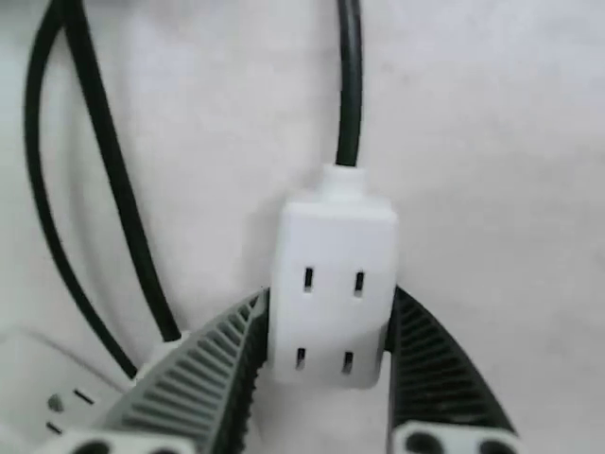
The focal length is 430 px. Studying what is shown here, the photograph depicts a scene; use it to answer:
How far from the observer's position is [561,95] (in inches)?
4.57

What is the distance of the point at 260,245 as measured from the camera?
144 mm

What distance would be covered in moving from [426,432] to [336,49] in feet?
0.321

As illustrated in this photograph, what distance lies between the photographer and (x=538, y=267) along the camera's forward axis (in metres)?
0.132

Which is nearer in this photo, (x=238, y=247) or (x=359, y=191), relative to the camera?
(x=359, y=191)

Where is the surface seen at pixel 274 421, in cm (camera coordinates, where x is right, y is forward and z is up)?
(-1.1, 16.9, -7.6)

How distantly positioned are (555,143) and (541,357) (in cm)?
7.0

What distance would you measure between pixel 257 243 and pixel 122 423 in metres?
0.074

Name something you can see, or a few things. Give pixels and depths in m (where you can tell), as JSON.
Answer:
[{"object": "table", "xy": [501, 142], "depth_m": 0.122}, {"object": "black cord", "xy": [349, 85]}]

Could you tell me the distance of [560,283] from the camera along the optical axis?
0.435 feet

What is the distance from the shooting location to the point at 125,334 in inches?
6.33

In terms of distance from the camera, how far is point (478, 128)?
0.121 meters

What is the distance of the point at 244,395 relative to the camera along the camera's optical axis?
0.095 meters

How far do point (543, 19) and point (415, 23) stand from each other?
0.033 metres

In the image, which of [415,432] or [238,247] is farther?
[238,247]

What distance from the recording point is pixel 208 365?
0.313 ft

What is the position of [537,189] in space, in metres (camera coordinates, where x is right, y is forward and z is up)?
(0.068, 0.125, 0.011)

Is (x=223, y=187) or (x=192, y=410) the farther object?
(x=223, y=187)
